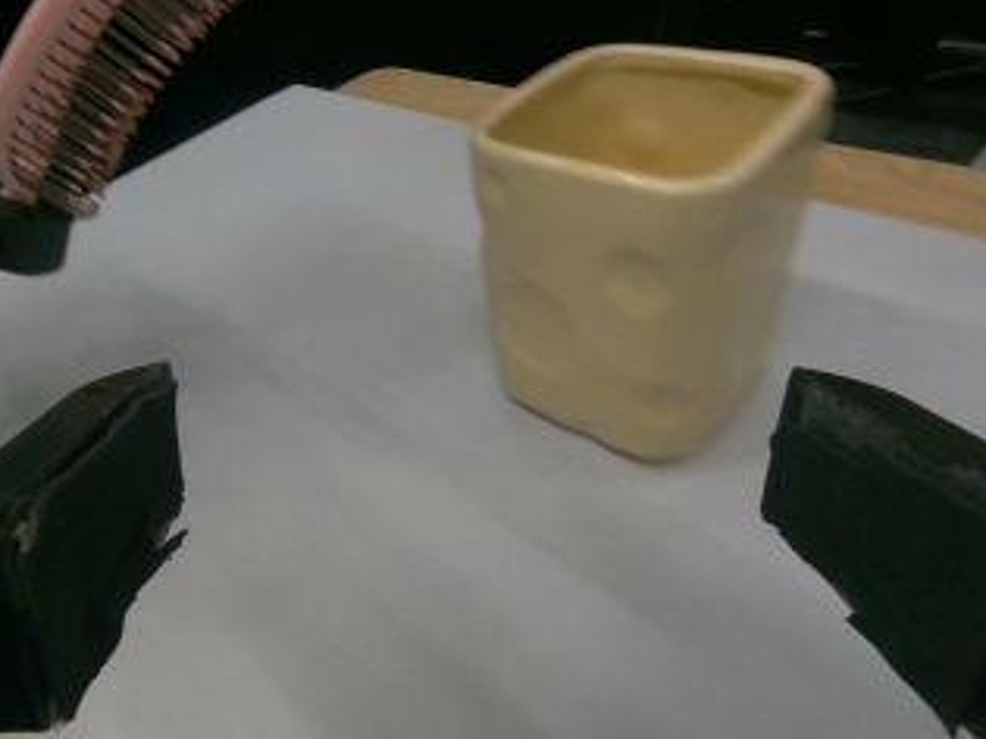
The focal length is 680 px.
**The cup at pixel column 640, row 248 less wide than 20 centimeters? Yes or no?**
Yes.

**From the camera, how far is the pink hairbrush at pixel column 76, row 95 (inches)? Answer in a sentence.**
The pink hairbrush at pixel column 76, row 95 has a depth from the camera of 7.0 inches.

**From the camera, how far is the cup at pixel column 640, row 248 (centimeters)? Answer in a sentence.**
The camera sees the cup at pixel column 640, row 248 at a depth of 17.5 centimeters.

